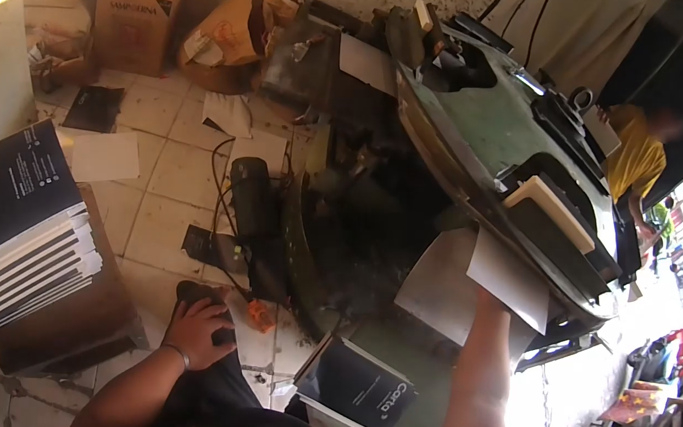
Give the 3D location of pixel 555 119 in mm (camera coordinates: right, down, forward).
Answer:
(610, -251, 795)

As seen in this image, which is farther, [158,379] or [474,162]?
[474,162]

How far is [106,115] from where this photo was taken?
3.656 feet

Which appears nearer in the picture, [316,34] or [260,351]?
[316,34]

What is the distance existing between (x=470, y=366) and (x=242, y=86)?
4.899ft

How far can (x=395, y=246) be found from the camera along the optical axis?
1168 mm

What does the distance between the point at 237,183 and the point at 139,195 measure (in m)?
0.380

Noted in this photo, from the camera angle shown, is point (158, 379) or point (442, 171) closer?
point (158, 379)

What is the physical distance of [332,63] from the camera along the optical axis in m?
0.775

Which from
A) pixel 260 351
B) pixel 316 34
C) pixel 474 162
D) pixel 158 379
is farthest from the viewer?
pixel 260 351

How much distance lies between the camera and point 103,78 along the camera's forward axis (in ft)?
3.630

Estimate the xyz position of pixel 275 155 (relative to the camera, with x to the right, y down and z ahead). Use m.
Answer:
(-0.287, -0.255, 1.461)

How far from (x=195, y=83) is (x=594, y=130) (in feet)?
5.760

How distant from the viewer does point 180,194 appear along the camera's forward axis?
3.828ft

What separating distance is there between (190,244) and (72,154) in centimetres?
58.6

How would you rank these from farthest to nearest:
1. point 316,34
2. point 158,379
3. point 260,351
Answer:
point 260,351 > point 316,34 > point 158,379

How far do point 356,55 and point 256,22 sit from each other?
1.873 feet

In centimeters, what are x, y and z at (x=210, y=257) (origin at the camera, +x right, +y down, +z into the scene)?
(-45.4, 15.9, 112.3)

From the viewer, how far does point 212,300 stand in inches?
25.29

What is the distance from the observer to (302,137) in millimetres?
1599

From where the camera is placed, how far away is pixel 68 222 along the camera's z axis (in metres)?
0.280

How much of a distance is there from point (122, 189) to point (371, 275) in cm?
94.0

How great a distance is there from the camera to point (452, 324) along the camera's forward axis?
724 mm
